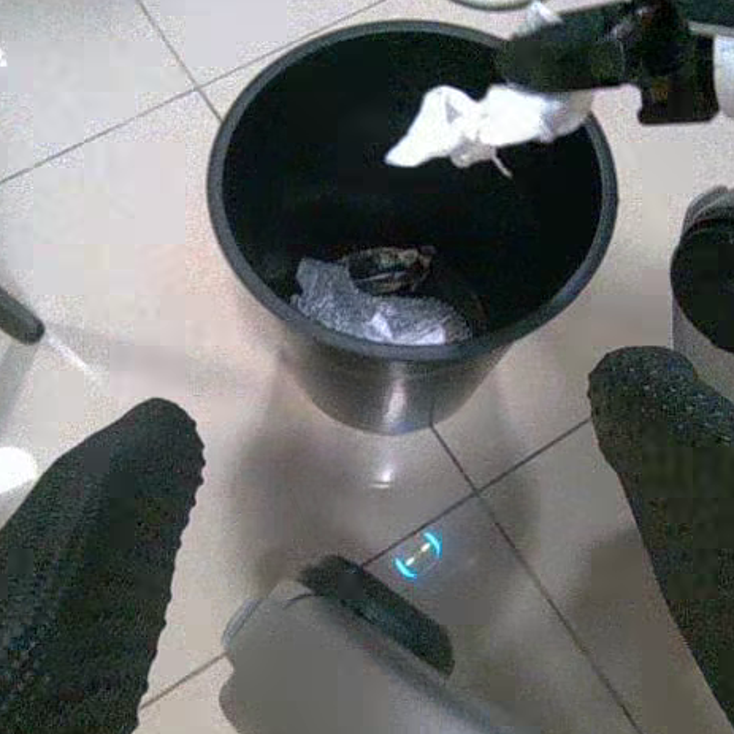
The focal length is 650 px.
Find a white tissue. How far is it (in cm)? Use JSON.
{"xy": [462, 129], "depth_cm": 31.8}
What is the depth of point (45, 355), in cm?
60.9
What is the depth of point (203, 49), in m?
0.74
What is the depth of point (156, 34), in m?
0.75
